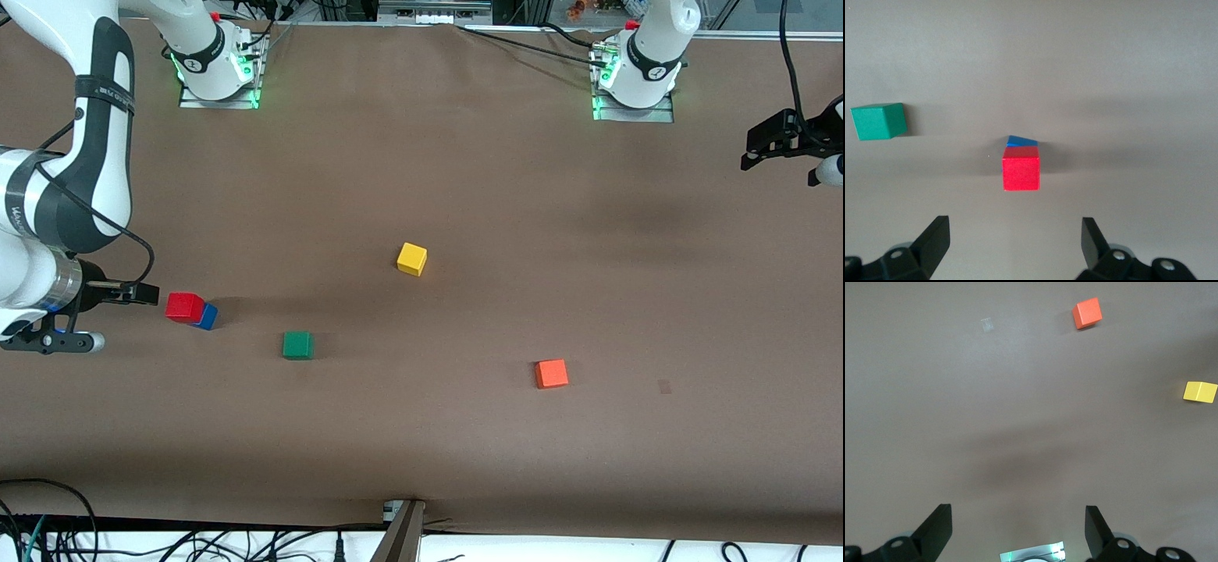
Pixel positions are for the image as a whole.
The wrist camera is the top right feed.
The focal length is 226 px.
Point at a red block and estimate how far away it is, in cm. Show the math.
Position in the image: (1020, 168)
Edge pixels: (1002, 168), (1039, 168)
Size in pixels = 1039 - 1002 = 37 px
True size ~ 4.9 cm
Depth = focal length * true size / size in pixels = 226 * 4.9 / 37 = 29.9 cm
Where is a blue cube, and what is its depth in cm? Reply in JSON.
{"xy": [1020, 140], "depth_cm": 37.3}
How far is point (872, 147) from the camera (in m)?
0.388
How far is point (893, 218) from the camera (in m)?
0.426
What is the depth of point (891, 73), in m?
0.353
